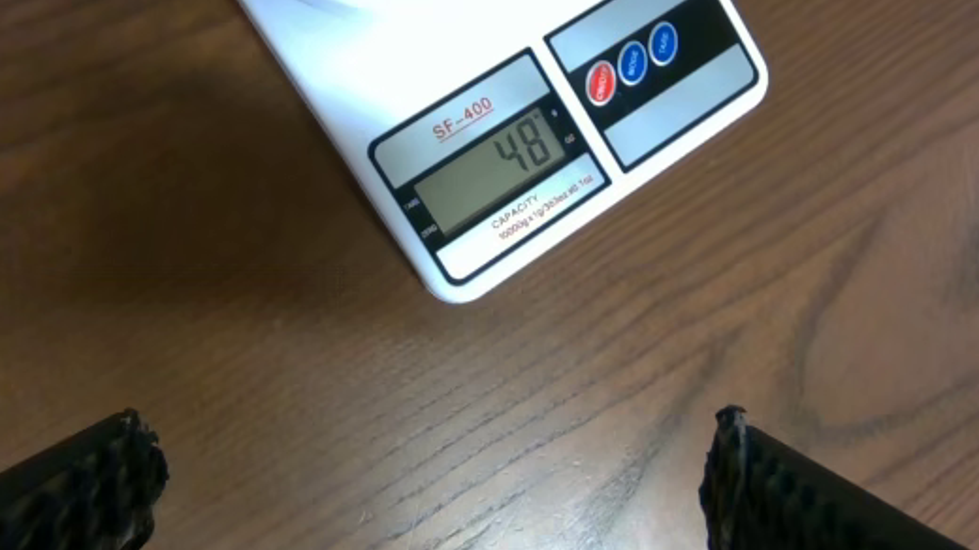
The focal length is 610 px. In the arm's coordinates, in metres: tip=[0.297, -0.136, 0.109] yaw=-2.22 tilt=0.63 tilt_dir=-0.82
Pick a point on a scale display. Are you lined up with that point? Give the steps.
Scale display: at (488, 168)
Where the gripper would land if lowered vertically: (393, 396)
Offset right in the image ~ 0.029 m
Offset up in the image ~ 0.076 m
Image right, in the arm's axes = (cos(yaw), sin(yaw)) = (cos(-2.22), sin(-2.22)) = (-0.605, -0.797)
Image up, in the arm's axes = (-sin(yaw), cos(yaw)) = (0.797, -0.605)
Move = offset right * image right + offset up * image up = 0.029 * (-0.605, -0.797) + 0.076 * (0.797, -0.605) = (0.043, -0.069) m
Target = tip + move = (0.297, -0.136) + (0.043, -0.069) = (0.340, -0.205) m
Length of the move = sqrt(0.043**2 + (-0.069)**2) = 0.081 m
Lined up (within 0.02 m)? 0.081 >= 0.02, so no
